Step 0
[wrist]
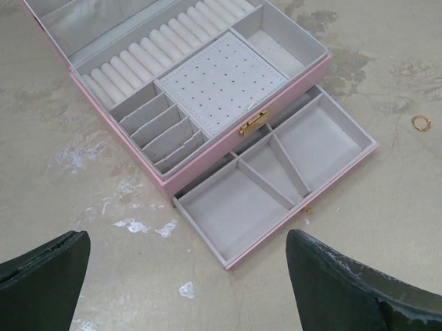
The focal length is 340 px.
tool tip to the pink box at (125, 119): 0.224 m.
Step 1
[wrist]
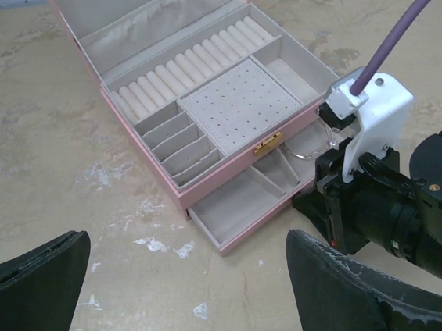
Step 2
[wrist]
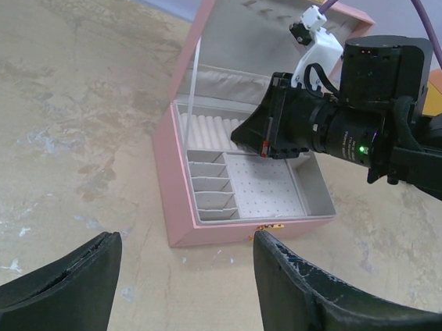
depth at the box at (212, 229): 0.393 m.
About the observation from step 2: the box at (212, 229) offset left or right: 0.018 m to the right.
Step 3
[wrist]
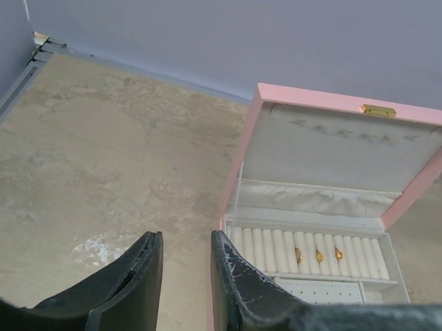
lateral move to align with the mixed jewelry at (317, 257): 0.150 m to the right.
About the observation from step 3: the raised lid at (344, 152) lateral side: Right.
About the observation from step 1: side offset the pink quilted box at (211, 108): 0.017 m to the right.
